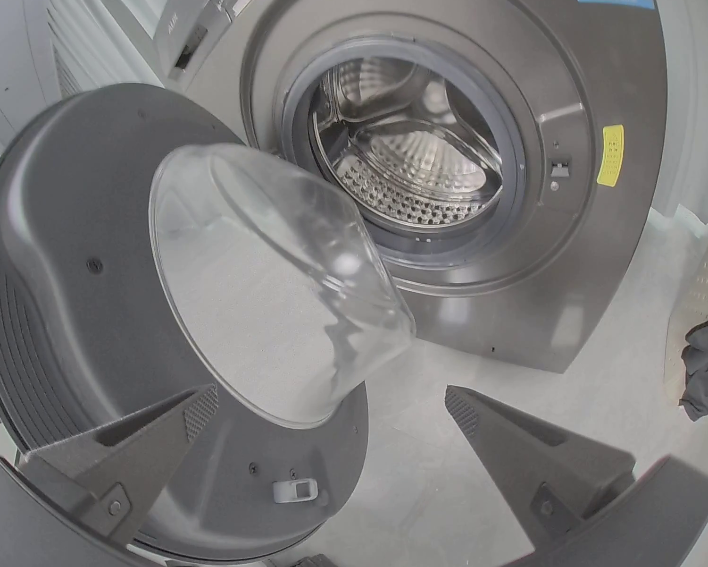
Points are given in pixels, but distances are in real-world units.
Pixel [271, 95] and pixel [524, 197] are 317 millimeters apart.
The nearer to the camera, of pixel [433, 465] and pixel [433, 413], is pixel [433, 465].
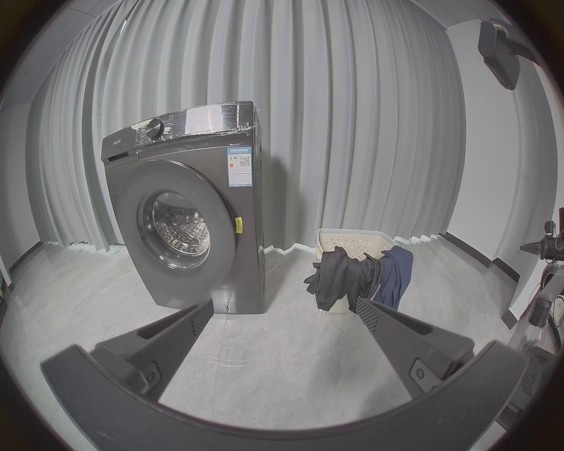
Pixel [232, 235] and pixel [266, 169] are 663 millimeters apart.
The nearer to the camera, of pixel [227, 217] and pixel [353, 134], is pixel [227, 217].
